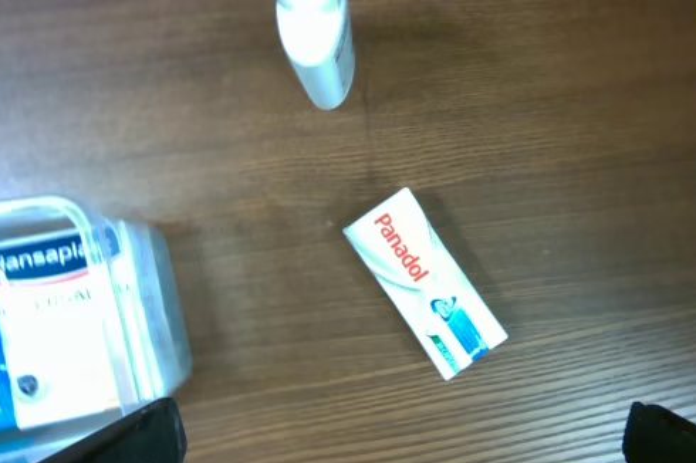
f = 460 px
Operator: How much space is there between your fingertips and the container @ (77,350) (cm)? Leave out the unit.
Robot: 25.5
